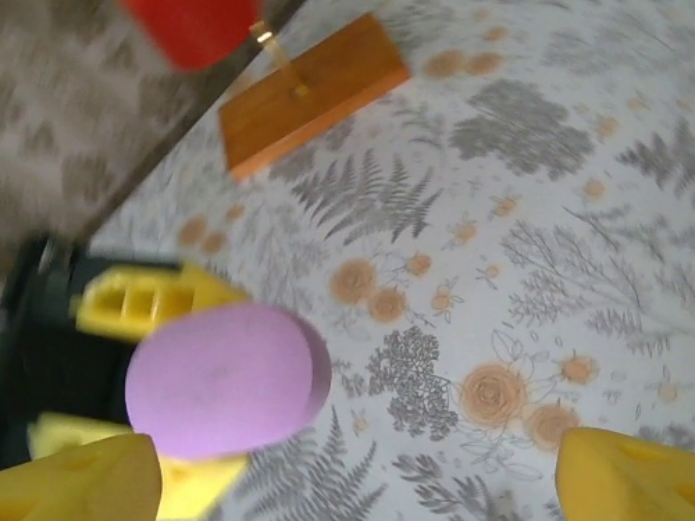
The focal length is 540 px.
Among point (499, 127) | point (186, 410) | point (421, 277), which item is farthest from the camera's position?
point (499, 127)

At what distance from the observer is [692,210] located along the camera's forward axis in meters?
0.343

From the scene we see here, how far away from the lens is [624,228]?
35.8 cm

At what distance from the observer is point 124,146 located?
718mm

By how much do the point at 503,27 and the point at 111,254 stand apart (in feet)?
1.489

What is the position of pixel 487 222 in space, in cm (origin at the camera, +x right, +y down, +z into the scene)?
(10.6, -2.9, 41.0)

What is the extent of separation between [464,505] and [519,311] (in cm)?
12.7

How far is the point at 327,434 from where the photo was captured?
1.257ft

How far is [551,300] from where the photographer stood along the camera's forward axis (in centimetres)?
35.7

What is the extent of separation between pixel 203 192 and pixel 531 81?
35.5cm

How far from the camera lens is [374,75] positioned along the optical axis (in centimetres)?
53.5

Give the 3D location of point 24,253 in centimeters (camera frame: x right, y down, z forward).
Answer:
(-12.2, -0.3, 20.4)

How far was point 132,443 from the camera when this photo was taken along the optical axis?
0.284ft

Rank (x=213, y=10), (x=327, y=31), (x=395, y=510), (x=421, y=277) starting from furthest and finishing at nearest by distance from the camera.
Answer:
1. (x=327, y=31)
2. (x=421, y=277)
3. (x=213, y=10)
4. (x=395, y=510)

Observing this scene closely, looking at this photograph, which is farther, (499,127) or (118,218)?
(118,218)

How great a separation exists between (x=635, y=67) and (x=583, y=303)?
0.680 ft

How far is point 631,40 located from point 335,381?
361mm

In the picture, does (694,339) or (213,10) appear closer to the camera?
(694,339)

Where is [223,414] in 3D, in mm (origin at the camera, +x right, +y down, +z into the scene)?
(-33, 41, 146)

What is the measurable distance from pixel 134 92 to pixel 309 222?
363mm

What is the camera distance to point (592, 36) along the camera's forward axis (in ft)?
1.489

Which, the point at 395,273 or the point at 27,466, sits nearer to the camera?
the point at 27,466

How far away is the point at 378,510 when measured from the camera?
34.1 centimetres
